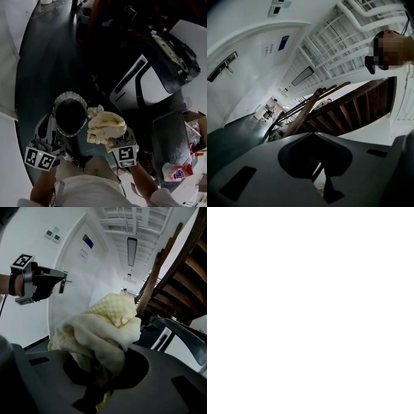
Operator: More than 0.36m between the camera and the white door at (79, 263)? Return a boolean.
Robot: True
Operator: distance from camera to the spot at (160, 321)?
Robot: 0.438m.
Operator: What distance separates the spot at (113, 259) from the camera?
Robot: 1.761m.
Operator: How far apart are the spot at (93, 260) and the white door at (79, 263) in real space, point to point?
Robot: 0.358m.
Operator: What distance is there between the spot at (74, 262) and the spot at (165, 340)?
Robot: 1.402m.
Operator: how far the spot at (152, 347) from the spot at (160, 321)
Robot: 0.237m.
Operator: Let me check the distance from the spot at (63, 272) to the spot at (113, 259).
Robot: 1.794m.
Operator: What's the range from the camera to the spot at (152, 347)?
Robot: 0.408m.
